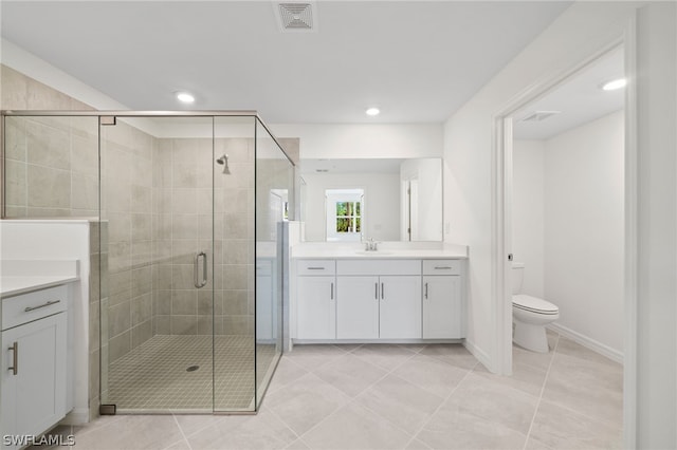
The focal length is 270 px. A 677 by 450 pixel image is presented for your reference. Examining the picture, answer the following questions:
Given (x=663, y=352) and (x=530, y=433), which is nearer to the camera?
(x=663, y=352)

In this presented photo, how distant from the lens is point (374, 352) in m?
2.57

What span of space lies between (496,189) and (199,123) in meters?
2.21

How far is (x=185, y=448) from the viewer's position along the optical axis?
57.0 inches

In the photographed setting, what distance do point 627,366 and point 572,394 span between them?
1.03 m

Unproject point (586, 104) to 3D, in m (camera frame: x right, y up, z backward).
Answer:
(2.15, 1.05, -2.36)

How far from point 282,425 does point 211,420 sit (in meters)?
0.45

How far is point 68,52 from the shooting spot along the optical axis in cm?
178

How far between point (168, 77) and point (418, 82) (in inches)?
76.7

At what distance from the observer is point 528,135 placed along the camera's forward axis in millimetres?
3119

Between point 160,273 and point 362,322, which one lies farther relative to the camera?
point 362,322

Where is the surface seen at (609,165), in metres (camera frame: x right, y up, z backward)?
(2.55, 0.56, -2.56)

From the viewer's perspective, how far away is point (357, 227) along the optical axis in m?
3.12

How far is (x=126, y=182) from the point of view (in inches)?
76.0

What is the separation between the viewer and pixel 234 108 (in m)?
2.67

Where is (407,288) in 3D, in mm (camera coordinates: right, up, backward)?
(673, -622, -2650)

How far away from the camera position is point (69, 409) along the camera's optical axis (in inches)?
61.9

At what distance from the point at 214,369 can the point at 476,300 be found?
221 centimetres

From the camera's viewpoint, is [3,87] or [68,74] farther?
[68,74]

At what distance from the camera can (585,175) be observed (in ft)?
9.11

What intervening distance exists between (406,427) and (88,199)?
2516 millimetres

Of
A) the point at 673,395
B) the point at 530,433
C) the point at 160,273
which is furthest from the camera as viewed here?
the point at 160,273

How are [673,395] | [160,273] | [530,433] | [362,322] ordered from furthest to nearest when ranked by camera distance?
[362,322], [160,273], [530,433], [673,395]
